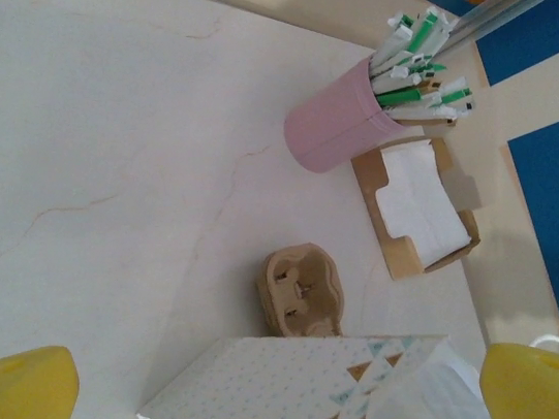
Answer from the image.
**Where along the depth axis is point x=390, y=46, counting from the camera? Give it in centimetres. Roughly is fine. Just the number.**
43

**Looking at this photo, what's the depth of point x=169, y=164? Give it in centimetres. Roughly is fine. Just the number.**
46

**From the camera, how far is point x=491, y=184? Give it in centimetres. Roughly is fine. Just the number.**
78

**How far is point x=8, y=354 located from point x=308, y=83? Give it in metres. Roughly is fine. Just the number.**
0.53

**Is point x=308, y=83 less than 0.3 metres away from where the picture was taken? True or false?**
false

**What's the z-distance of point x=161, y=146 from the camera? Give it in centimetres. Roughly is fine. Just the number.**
46

